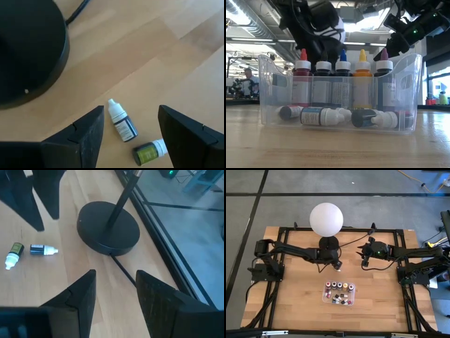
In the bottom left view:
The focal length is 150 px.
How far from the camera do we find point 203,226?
274.2 centimetres

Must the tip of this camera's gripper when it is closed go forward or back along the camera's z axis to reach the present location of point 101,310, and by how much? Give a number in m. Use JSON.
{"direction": "forward", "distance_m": 0.149}

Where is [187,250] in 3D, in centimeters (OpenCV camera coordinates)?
(103.5, -5.5, 216.6)

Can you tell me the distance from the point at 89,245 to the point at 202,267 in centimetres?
213.9

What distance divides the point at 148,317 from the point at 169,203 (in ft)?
9.86

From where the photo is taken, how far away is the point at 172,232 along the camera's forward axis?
89.51 inches

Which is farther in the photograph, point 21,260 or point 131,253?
point 131,253

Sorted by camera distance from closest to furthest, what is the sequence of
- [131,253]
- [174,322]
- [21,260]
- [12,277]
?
1. [174,322]
2. [12,277]
3. [21,260]
4. [131,253]

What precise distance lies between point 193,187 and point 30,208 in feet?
13.84

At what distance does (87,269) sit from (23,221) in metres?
0.17

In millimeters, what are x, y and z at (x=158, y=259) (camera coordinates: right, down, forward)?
(116, 13, 388)

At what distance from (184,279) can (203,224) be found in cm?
288.8

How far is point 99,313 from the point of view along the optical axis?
0.26 m

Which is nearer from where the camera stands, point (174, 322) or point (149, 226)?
point (174, 322)

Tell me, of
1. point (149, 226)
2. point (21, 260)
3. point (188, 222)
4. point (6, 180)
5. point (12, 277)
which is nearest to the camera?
point (6, 180)

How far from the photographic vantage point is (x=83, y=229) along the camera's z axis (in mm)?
314

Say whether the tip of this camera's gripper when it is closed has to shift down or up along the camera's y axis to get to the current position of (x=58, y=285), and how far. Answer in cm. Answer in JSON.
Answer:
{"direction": "down", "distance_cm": 3.5}

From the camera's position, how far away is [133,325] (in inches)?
10.44

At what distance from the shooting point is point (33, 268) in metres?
0.25

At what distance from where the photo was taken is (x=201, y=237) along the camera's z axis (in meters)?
2.49

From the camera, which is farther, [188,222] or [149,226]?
[188,222]

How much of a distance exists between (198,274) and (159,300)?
2.15m

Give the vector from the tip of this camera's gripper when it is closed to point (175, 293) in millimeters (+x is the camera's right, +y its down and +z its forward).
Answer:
(28, -1, -37)

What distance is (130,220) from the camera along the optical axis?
0.39 metres

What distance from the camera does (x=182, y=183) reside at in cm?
359.7

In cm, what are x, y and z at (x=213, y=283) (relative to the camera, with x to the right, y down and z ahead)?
(125.5, 36.6, 195.6)

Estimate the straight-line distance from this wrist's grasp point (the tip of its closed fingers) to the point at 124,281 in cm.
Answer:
20.7
